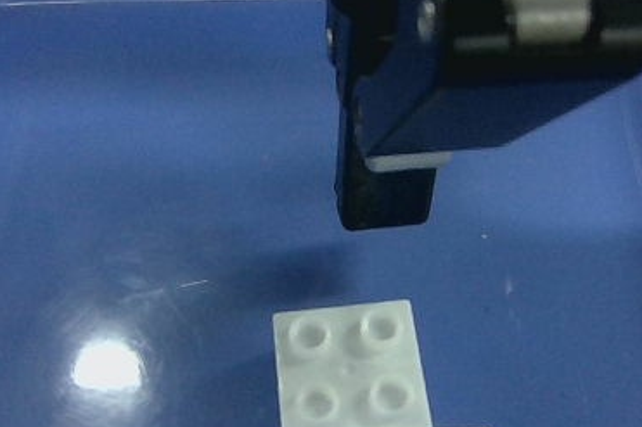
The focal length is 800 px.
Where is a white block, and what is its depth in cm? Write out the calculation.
Position in the image: (348, 360)
Edge pixels: (279, 393), (423, 378)
Apparent span = √((423 − 279)² + (393 − 378)²) = 145 px
Actual span ≈ 3.1 cm
Distance = focal length × actual span ÷ apparent span = 800 × 3.1 ÷ 145 = 17.1 cm
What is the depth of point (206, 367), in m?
0.196
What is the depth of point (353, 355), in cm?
17.5
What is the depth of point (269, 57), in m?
0.248
